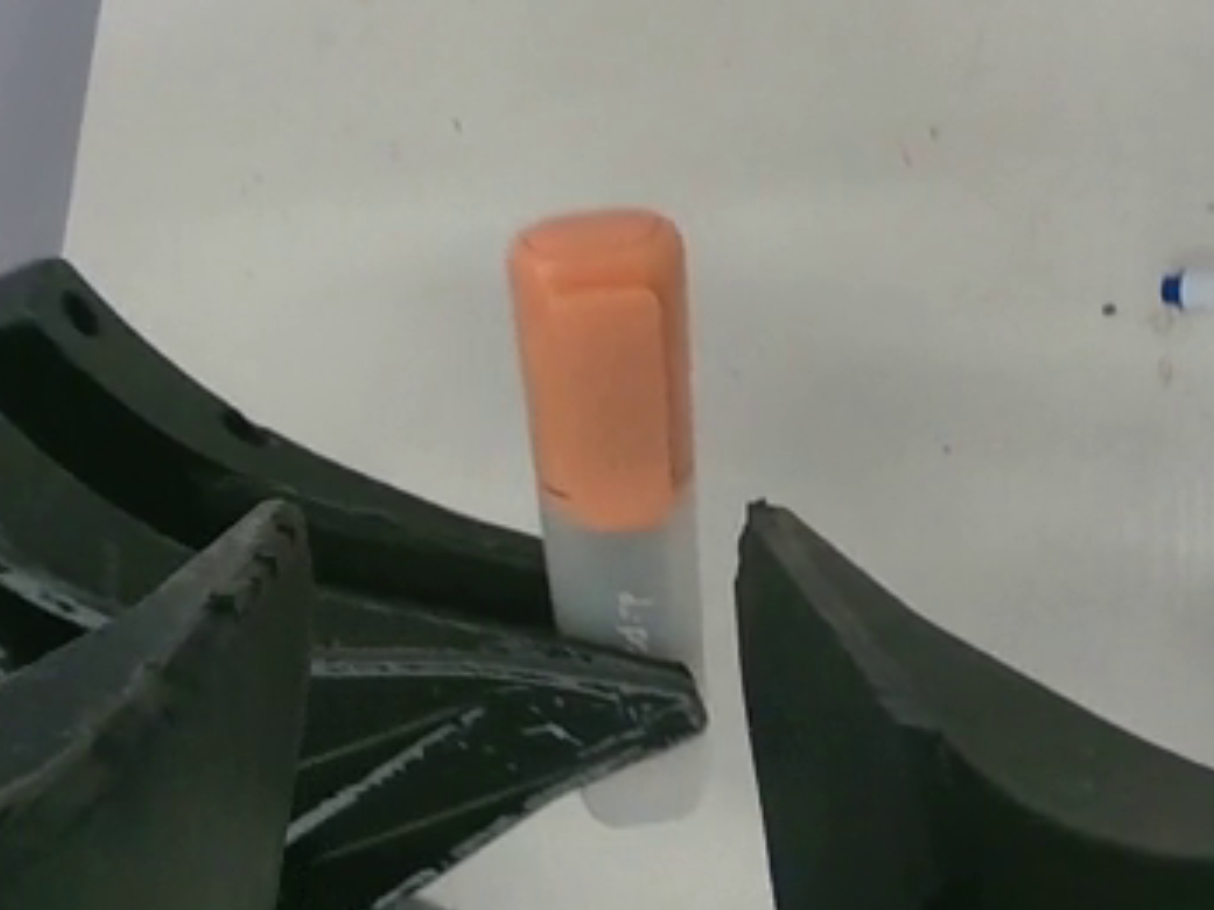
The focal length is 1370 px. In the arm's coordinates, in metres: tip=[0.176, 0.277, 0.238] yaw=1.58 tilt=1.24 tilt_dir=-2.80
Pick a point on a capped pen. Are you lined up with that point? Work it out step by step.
Capped pen: pixel (607, 411)
Where the gripper would land, going straight down: (1203, 616)
Error right in the image ≈ -0.015 m
Error up in the image ≈ 0.021 m
Image right, in the arm's axes = (cos(yaw), sin(yaw)) = (cos(1.58), sin(1.58)) = (-0.009, 1.000)
Image up, in the arm's axes = (-sin(yaw), cos(yaw)) = (-1.000, -0.009)
Move = error right × image right + error up × image up = -0.015 × (-0.009, 1.000) + 0.021 × (-1.000, -0.009) = (-0.021, -0.015) m
Target = tip + move = (0.176, 0.277) + (-0.021, -0.015) = (0.155, 0.262) m
Length of the move = √((-0.021)² + (-0.015)²) = 0.026 m
Lined up (within 0.02 m)? 0.026 ≥ 0.02, so no
